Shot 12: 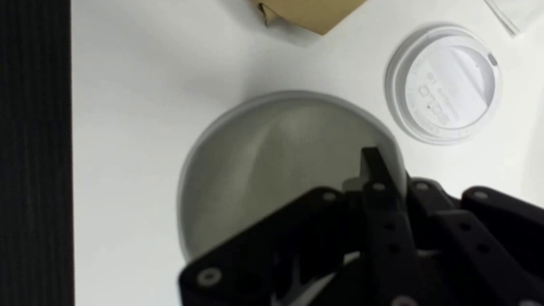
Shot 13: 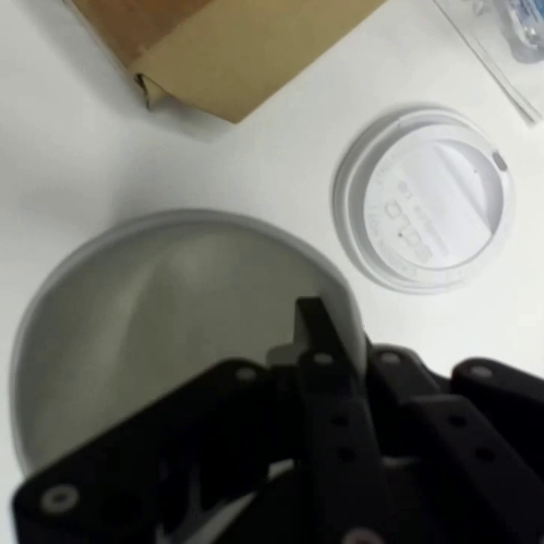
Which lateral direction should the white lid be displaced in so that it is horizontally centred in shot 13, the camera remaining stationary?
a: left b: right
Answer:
a
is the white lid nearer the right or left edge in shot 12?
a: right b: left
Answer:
a
